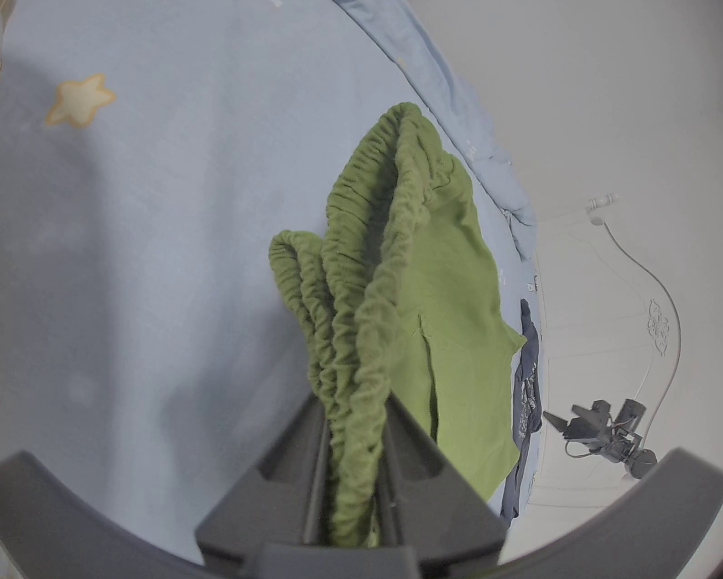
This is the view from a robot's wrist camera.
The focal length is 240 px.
pixel (x=230, y=207) camera depth = 10.0 centimetres.
pixel (x=303, y=148) vs pixel (x=247, y=416) closest = Pixel (x=247, y=416).
pixel (x=240, y=409) z distance from camera = 9.3 centimetres.
camera-nearest of pixel (x=158, y=402) and pixel (x=549, y=293) = Pixel (x=158, y=402).
